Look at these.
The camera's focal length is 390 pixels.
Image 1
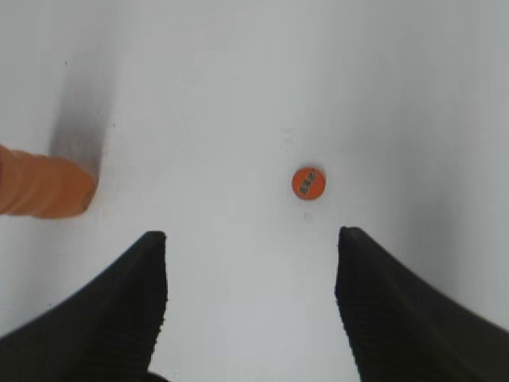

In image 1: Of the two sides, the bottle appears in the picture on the left.
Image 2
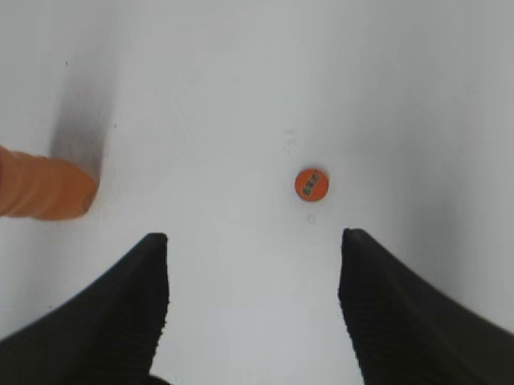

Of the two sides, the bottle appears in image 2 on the left.
